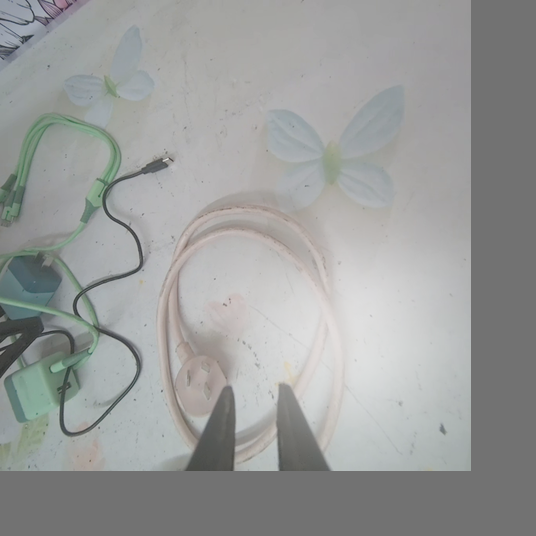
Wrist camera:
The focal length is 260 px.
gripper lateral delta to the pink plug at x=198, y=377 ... 38 millimeters left
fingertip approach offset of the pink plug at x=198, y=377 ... 67 millimeters
